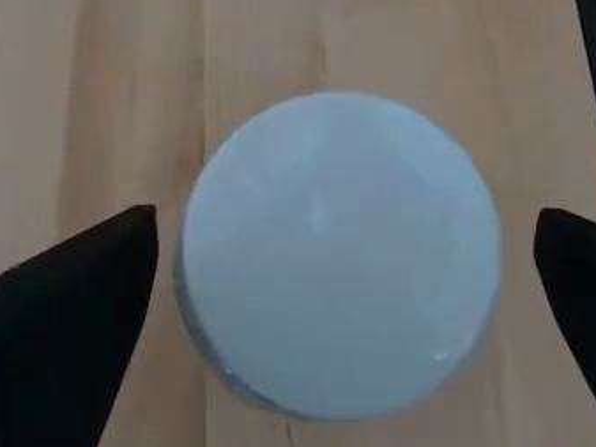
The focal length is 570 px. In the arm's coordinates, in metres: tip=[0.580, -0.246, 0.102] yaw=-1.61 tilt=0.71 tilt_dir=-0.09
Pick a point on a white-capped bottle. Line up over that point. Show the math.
White-capped bottle: at (340, 251)
Going straight down, the gripper lands at: (359, 239)
Gap right in the image ≈ -0.006 m
Gap up in the image ≈ -0.006 m
Image right, in the arm's axes = (cos(yaw), sin(yaw)) = (cos(-1.61), sin(-1.61)) = (-0.039, -0.999)
Image up, in the arm's axes = (-sin(yaw), cos(yaw)) = (0.999, -0.039)
Move = gap right × image right + gap up × image up = -0.006 × (-0.039, -0.999) + (-0.006) × (0.999, -0.039) = (-0.006, 0.006) m
Goal = tip + move = (0.580, -0.246) + (-0.006, 0.006) = (0.574, -0.240) m
Length of the move = √((-0.006)² + 0.006²) = 0.008 m
Lined up before the move (within 0.02 m)? 0.008 < 0.02, so yes
